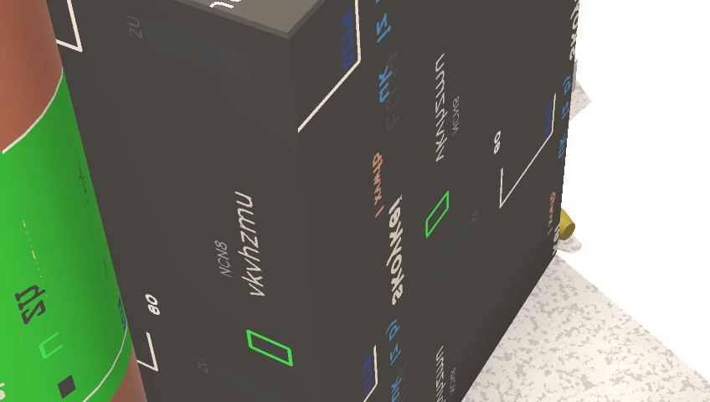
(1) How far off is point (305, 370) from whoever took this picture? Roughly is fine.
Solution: 349 mm
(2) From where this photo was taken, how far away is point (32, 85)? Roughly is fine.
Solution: 340 mm
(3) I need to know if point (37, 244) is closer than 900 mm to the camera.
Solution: Yes
